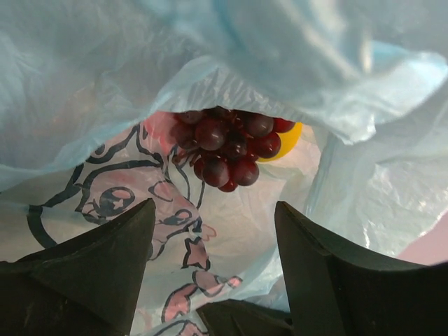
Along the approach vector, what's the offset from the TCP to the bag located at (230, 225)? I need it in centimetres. 5.9 cm
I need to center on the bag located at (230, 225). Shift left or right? right
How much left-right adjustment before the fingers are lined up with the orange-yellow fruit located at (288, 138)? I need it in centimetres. right by 5.5 cm
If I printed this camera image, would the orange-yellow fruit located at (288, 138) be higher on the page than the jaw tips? yes
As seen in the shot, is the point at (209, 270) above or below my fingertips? below
